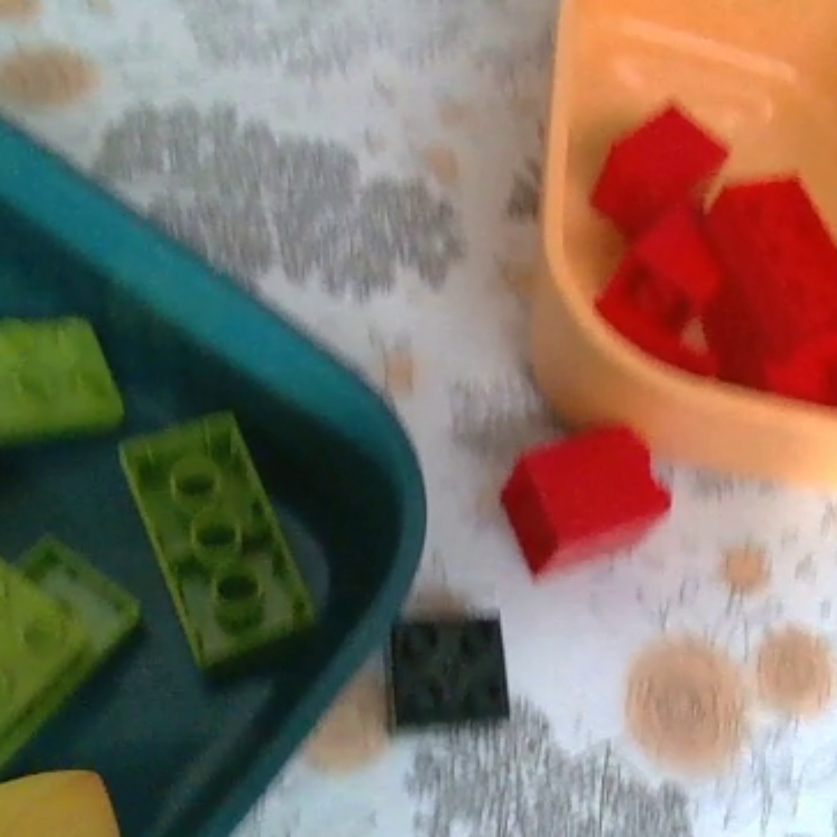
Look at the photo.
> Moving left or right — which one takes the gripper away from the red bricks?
Left.
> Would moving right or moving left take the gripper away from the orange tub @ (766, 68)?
Left.
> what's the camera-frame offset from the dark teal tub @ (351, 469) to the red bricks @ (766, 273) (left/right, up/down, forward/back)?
Right 12.5cm / up 6.5cm / forward 5.1cm.
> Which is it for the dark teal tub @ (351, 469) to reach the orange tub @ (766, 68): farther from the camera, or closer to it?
Farther.
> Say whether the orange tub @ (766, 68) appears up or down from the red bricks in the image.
Up.
